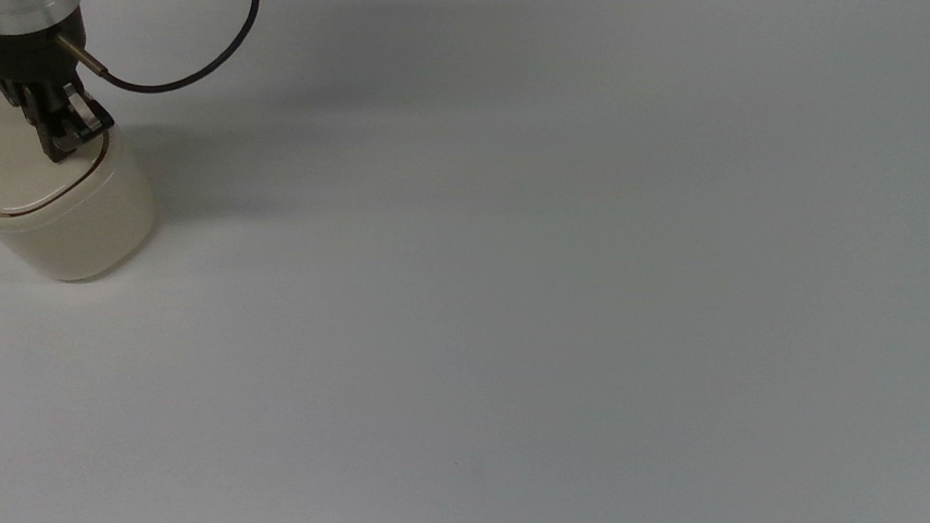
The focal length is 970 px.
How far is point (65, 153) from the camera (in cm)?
76.9
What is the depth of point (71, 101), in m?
0.690
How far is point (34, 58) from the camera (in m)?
0.643
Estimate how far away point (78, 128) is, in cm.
69.5
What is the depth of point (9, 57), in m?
0.638
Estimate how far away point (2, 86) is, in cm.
73.5
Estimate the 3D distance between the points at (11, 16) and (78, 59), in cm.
7.9
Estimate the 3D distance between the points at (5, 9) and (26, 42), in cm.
3.9
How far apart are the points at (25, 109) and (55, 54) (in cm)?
10.7
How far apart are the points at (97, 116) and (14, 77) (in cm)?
6.3
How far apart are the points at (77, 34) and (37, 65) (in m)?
0.034
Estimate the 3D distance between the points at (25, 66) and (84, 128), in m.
0.062
